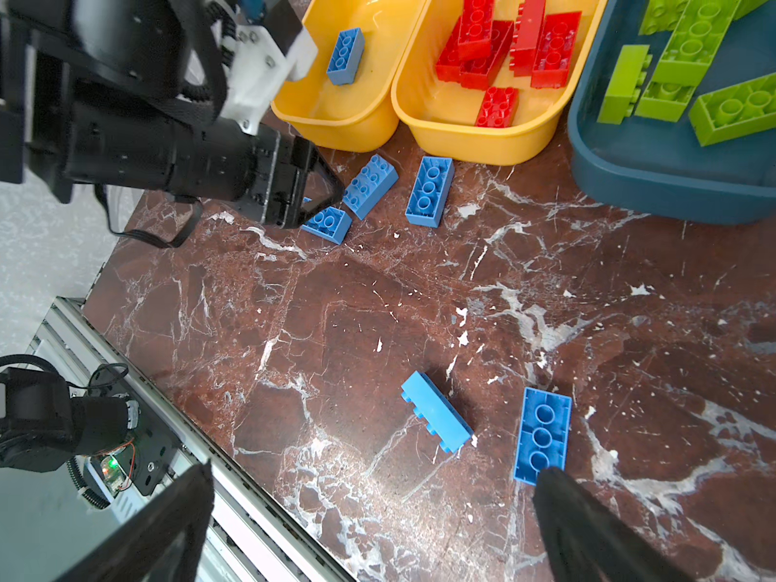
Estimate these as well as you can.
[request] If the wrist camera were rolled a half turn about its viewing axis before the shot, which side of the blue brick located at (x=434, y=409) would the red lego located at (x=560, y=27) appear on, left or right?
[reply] left
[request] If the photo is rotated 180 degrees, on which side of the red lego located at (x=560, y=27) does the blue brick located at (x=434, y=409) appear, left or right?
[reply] right
